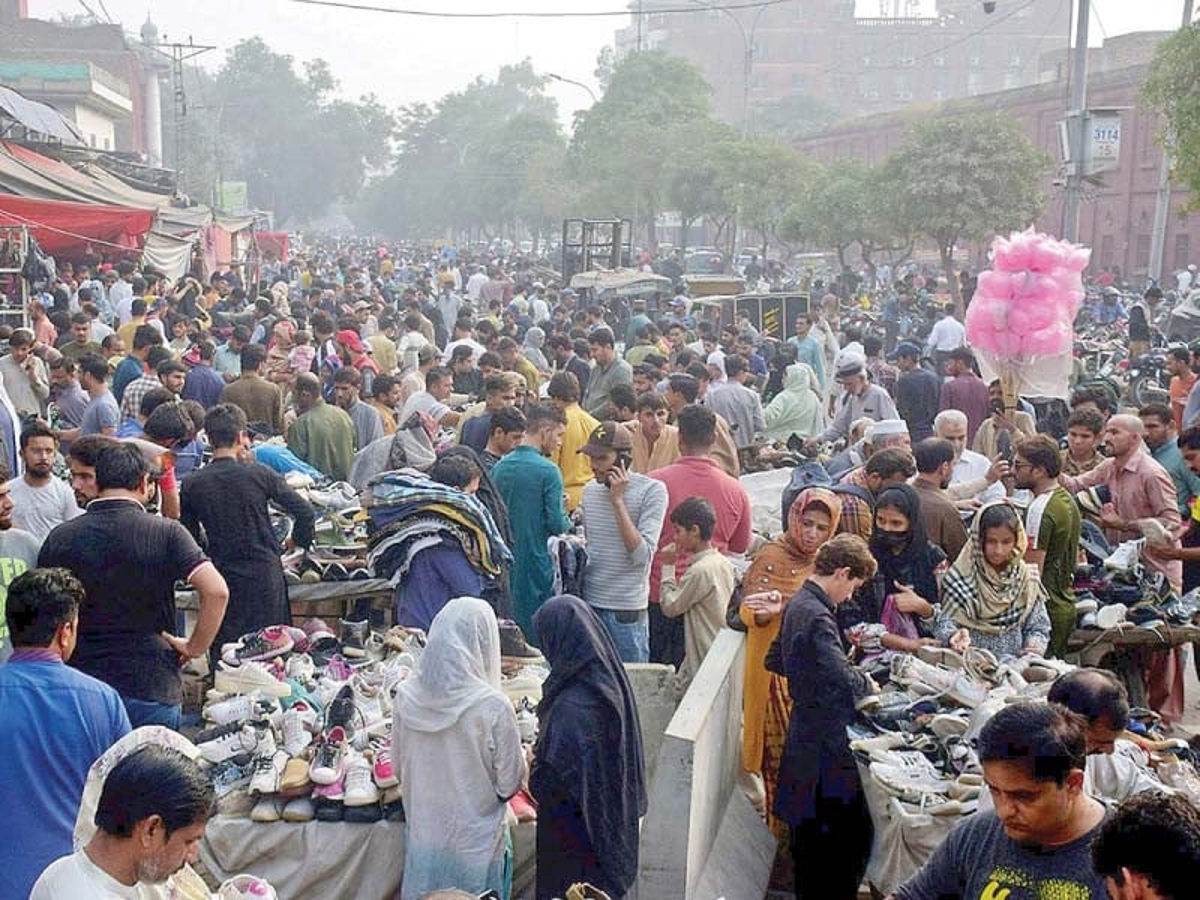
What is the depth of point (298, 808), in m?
5.469
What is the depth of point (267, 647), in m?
6.793
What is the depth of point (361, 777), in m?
5.488
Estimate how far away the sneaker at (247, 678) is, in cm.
642.2
